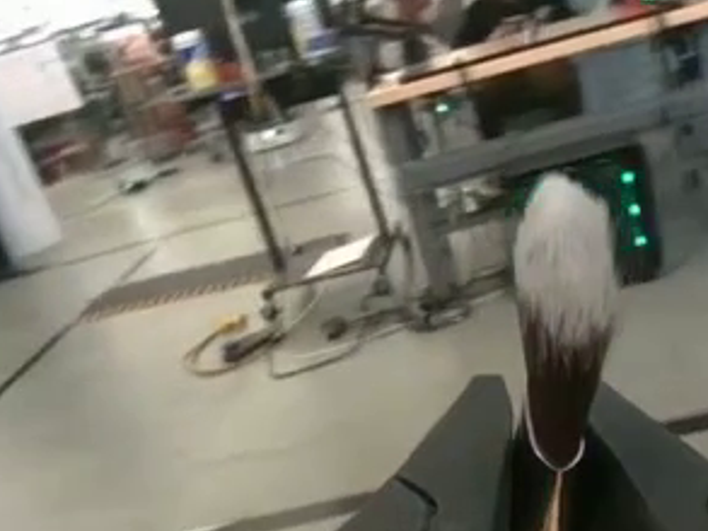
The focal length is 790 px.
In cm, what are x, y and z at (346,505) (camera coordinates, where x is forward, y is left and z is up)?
(201.6, 1.2, -61.6)

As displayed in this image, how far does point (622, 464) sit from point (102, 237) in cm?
591.6

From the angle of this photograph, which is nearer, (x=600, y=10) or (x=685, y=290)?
(x=685, y=290)

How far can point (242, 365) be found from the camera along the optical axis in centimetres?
309.3

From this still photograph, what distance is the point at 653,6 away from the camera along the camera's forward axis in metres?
2.675

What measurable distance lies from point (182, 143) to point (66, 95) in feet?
2.703

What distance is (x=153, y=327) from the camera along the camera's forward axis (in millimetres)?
3855

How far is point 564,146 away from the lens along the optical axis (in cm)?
264.7

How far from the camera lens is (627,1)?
9.410ft

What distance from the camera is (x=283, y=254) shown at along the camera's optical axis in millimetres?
3811

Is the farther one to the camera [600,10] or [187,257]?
[187,257]

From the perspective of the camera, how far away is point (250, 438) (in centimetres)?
252.6

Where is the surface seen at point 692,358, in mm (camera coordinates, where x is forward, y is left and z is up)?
(2088, -952, -262)

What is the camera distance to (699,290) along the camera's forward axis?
2431 millimetres

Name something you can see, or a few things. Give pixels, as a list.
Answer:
- makeup brush (561, 327)

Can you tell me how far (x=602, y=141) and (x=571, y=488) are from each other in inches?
107.02

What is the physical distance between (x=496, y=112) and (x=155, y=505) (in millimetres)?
1729

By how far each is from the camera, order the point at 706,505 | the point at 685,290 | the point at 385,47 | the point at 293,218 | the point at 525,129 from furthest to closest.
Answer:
1. the point at 293,218
2. the point at 385,47
3. the point at 525,129
4. the point at 685,290
5. the point at 706,505
